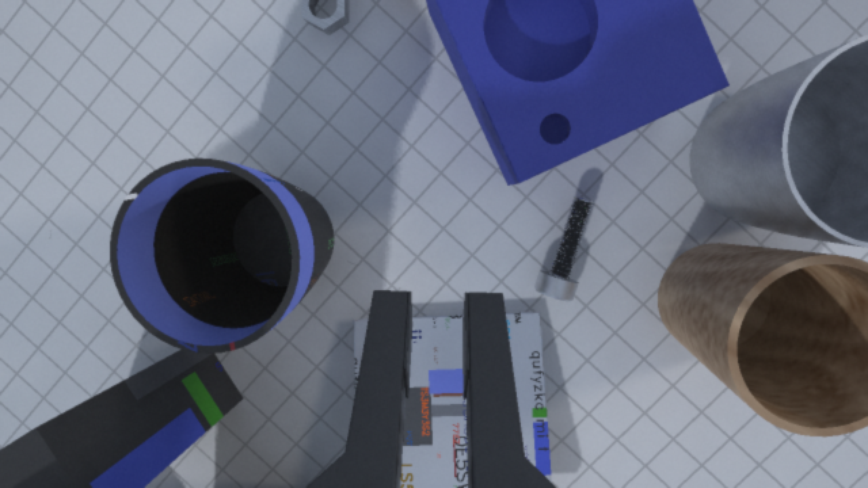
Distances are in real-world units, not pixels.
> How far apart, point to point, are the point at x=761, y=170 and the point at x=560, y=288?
3.0 in
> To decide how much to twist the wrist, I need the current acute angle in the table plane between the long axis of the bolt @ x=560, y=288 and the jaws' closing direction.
75°
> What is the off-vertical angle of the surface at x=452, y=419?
77°
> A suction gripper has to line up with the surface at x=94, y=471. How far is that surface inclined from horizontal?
90°
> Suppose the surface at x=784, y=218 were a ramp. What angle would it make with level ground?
89°
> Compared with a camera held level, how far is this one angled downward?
83°
